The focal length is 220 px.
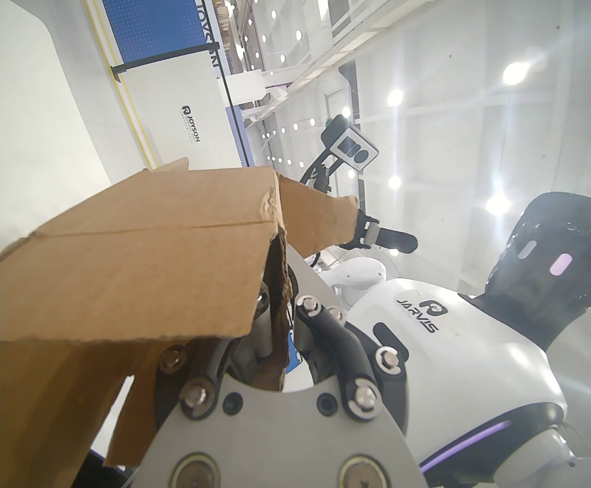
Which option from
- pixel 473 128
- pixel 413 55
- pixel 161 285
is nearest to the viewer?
pixel 161 285

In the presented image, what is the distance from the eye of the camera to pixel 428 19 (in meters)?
3.129

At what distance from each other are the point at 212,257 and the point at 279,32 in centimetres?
751.2

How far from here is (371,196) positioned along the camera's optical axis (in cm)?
565.3

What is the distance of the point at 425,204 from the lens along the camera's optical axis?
14.469 ft

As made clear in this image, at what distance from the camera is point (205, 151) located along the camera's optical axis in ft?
8.968

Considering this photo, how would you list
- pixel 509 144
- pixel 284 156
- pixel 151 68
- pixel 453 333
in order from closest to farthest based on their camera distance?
pixel 453 333, pixel 151 68, pixel 509 144, pixel 284 156

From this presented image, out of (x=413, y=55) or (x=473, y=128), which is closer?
(x=473, y=128)

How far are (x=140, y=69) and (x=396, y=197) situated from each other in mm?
5055

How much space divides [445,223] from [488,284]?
15.366 ft

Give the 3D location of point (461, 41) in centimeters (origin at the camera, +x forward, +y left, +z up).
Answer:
(290.0, -263.2, 304.6)

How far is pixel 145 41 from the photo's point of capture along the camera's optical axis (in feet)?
7.076

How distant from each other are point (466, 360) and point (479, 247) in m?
4.701

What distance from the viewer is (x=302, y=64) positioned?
5.272 meters

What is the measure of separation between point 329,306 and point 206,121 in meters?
3.076

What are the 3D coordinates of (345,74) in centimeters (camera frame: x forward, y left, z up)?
(501.7, -147.4, 408.0)

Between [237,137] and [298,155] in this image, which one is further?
[298,155]

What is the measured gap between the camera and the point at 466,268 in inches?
156.77

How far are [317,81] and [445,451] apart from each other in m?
7.169

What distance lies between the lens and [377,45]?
410.2 centimetres

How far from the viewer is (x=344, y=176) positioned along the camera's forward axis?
6.287 m

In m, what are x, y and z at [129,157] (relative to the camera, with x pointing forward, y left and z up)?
(2.172, 1.554, 0.917)
